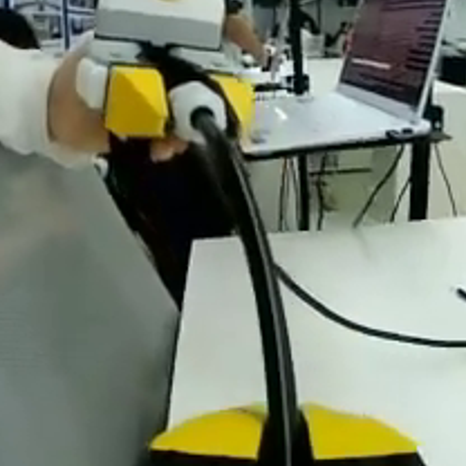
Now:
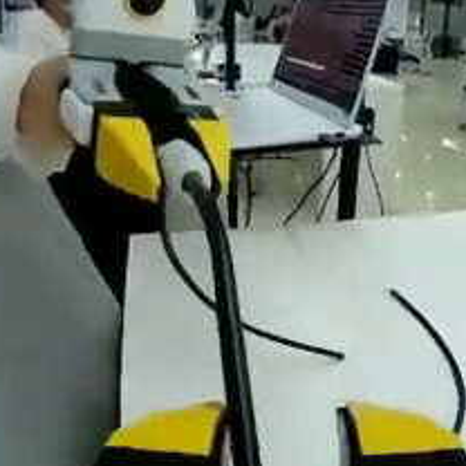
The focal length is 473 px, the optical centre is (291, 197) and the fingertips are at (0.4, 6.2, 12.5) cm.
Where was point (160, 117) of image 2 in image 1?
[177, 72]
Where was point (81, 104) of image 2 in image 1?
[95, 66]
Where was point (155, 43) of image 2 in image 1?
[183, 24]
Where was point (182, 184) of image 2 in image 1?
[191, 120]
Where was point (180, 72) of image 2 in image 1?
[213, 55]
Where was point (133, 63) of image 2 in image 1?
[159, 45]
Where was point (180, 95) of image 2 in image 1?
[204, 64]
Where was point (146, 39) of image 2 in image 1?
[173, 20]
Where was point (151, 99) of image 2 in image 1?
[172, 65]
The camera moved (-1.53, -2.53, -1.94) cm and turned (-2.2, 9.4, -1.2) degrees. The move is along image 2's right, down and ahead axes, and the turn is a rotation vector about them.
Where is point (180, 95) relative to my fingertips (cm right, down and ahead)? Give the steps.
Same point in image 1: (204, 64)
Lens distortion: small
Without the rotation = (204, 64) rotated by (2.2, -9.4, 1.2) degrees = (122, 35)
Disparity in y = 35 − 95 = -60 px
Pixels from centre = 35 − 197 = -162 px
Depth = (focal length × move down − pixels from centre × move ahead) ÷ disparity = (473 × (-2.53) − (-162) × (-1.94)) ÷ (-60) = (-1196.69 − 314.28) ÷ (-60) = -1510.97 ÷ (-60) = 25.2 cm
Right of the camera ≈ -6.2 cm
Down from the camera ≈ -5.7 cm
Offset = (right, down, depth) − fingertips = (-6.2, -5.7, 25.2) − (0.4, 6.2, 12.5) = (-6.6, -11.9, 12.7) cm
If I closed now, would that point be between the fingertips? no
